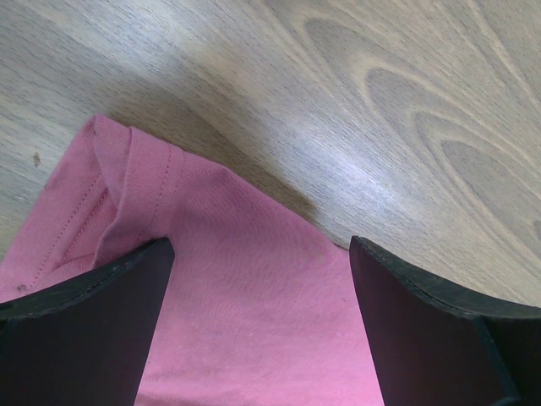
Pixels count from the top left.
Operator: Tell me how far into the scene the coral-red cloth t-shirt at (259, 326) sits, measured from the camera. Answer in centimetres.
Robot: In camera coordinates, the coral-red cloth t-shirt has a depth of 17.8 centimetres.
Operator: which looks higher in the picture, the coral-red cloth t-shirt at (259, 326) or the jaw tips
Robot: In the picture, the jaw tips appear higher than the coral-red cloth t-shirt at (259, 326).
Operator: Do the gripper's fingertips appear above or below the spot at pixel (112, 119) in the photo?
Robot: The gripper's fingertips appear below the spot at pixel (112, 119) in the photo.
